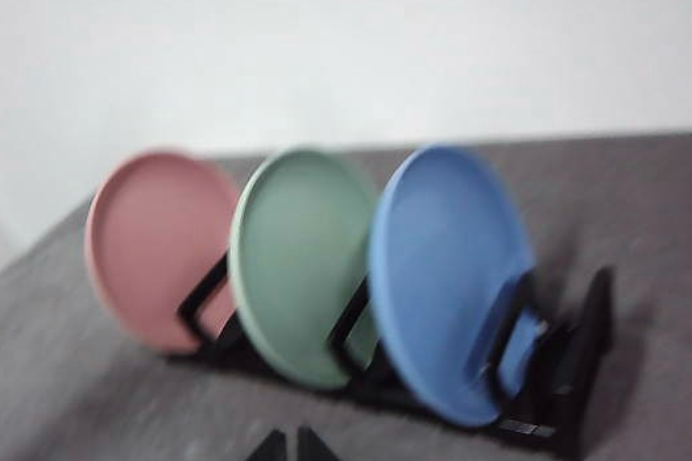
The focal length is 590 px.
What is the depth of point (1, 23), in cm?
104.8
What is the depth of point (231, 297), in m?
0.623
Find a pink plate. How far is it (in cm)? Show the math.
Location: (160, 216)
Endpoints: (129, 329), (179, 155)
Apparent size = √((179 - 129)² + (329 - 155)²) = 181 px
Real size ≈ 17.8 cm
Distance = focal length · real size / apparent size = 590 · 17.8 / 181 = 58.0 cm
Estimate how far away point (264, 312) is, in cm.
44.3
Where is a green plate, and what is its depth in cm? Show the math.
Location: (302, 216)
Endpoints: (280, 372), (313, 150)
Apparent size = √((313 - 280)² + (372 - 150)²) = 224 px
Real size ≈ 18.0 cm
Distance = focal length · real size / apparent size = 590 · 18.0 / 224 = 47.4 cm
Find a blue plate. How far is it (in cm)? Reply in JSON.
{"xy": [450, 249], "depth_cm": 44.1}
